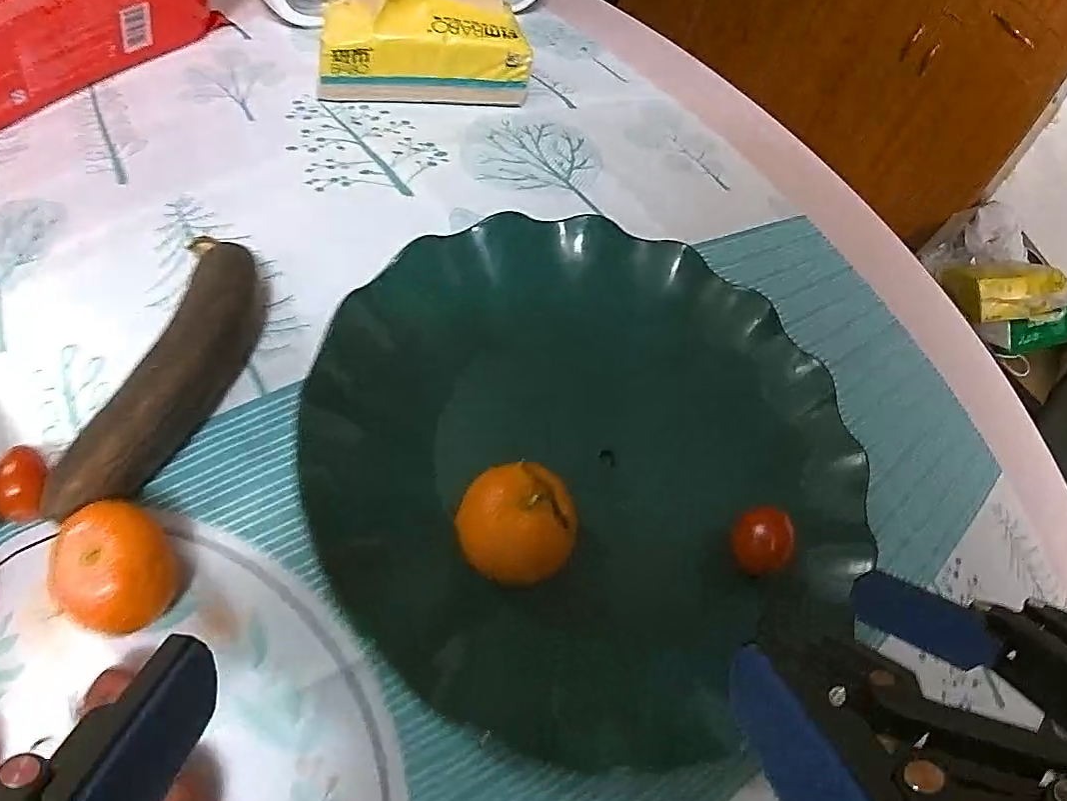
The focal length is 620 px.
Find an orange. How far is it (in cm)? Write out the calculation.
Location: (517, 523)
Edges: (500, 465), (532, 584)
Size in the image = √((532 − 500)² + (584 − 465)²) = 123 px
Real size ≈ 4.0 cm
Distance = focal length × real size ÷ size in the image = 620 × 4.0 ÷ 123 = 20.2 cm
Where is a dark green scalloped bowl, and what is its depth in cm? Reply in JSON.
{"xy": [594, 351], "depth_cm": 26.4}
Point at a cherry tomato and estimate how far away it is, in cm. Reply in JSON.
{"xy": [22, 469], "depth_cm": 18.4}
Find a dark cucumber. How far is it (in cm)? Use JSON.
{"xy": [172, 392], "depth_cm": 20.0}
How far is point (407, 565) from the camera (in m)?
0.20
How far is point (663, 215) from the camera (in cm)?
33.0
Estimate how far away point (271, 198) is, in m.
0.29
